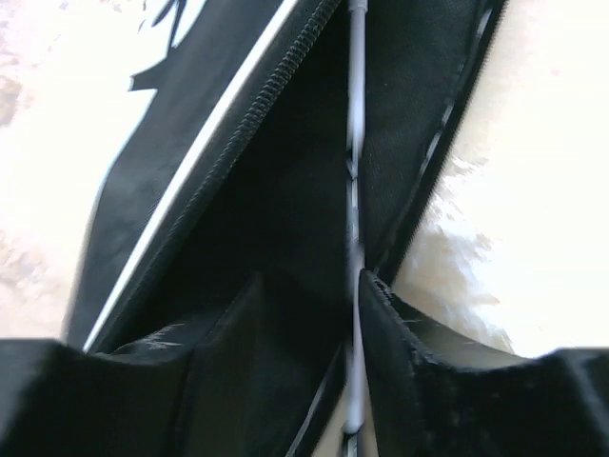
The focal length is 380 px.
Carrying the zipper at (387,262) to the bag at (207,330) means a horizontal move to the left in the frame.
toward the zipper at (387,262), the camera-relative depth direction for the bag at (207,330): farther
